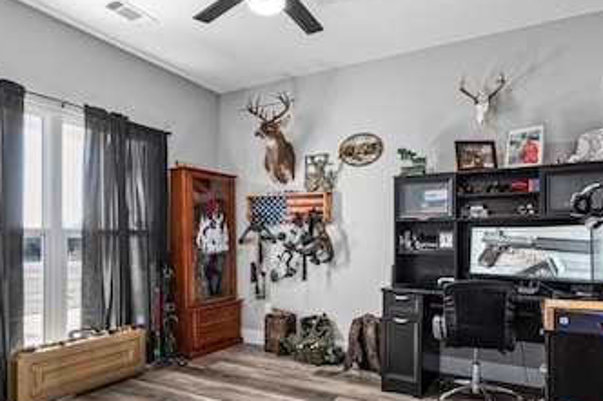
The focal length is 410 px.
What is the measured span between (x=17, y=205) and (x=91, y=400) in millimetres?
1495

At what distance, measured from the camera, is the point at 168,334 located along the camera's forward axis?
387 cm

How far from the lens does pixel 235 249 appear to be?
4.66 m

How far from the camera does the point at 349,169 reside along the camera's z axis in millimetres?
4060

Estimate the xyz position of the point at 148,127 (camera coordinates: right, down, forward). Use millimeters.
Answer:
(-1433, -659, 3973)

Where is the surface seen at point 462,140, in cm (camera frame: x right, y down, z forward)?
(138, -49, 352)

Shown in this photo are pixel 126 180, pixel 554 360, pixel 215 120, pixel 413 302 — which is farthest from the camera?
pixel 215 120

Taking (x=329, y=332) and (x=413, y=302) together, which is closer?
(x=413, y=302)

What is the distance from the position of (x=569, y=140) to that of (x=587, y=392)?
7.03ft

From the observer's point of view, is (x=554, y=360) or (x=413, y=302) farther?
(x=413, y=302)

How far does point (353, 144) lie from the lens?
13.3 feet

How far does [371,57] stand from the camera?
3.99 m

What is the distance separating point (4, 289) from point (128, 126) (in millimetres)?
1649

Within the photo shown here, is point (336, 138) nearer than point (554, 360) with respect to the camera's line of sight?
No

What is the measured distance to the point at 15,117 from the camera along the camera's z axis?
2.99 m

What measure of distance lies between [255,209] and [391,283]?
177 centimetres

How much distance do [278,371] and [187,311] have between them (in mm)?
1078

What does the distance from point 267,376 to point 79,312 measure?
167 cm

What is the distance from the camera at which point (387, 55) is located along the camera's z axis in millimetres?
3950

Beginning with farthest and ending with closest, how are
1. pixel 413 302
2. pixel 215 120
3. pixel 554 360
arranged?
1. pixel 215 120
2. pixel 413 302
3. pixel 554 360

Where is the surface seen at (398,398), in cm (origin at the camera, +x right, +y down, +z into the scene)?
(73, 148, 293)

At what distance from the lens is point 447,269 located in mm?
3513

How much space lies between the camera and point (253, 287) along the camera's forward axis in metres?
4.53
